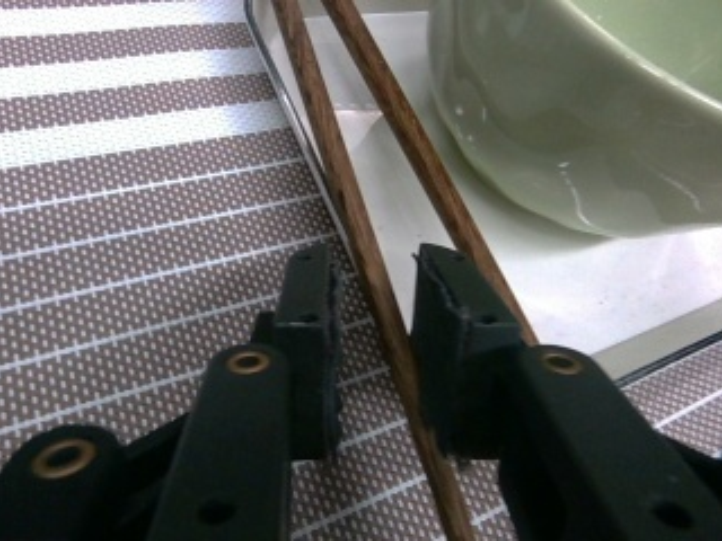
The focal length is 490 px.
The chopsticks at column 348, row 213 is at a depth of 0.112 meters.
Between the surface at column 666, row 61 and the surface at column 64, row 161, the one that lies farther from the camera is the surface at column 666, row 61.
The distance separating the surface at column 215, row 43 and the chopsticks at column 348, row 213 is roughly 0.083 meters.
